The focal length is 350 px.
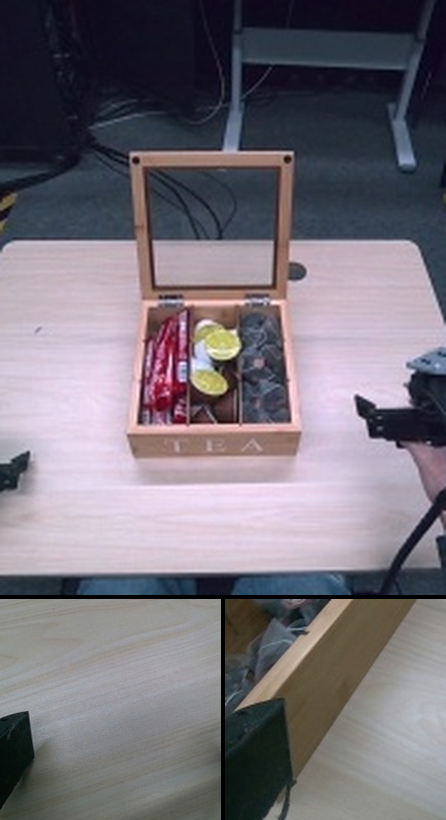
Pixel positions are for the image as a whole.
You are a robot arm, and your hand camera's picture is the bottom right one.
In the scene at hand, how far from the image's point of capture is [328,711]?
9.84 inches

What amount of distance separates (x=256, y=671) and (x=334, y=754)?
0.074 meters

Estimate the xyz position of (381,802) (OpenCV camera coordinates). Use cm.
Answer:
(3.0, 5.9, 22.6)

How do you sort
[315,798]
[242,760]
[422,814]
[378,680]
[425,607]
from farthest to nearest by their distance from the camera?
1. [425,607]
2. [378,680]
3. [315,798]
4. [422,814]
5. [242,760]

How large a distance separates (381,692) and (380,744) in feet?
0.141

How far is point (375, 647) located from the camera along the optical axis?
275 millimetres

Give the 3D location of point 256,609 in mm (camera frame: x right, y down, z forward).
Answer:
(-54, -72, 269)

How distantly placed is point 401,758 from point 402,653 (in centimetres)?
9.2

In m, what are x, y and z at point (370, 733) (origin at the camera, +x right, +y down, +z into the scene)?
(0.025, 0.017, 0.253)

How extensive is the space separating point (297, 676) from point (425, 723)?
0.322ft

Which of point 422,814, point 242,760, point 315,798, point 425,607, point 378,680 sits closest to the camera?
point 242,760

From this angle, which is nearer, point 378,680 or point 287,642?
point 287,642

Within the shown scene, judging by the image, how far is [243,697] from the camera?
0.760ft

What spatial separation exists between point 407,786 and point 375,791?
0.021 metres

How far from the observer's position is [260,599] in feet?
0.846

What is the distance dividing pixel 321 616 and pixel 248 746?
155 mm

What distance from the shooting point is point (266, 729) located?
0.267ft

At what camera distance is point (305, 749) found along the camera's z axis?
242 millimetres

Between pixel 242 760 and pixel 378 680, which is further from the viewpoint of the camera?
pixel 378 680

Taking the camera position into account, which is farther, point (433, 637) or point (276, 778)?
point (433, 637)

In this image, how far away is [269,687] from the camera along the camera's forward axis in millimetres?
196

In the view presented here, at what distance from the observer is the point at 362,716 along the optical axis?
261 mm

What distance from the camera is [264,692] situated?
19.5cm
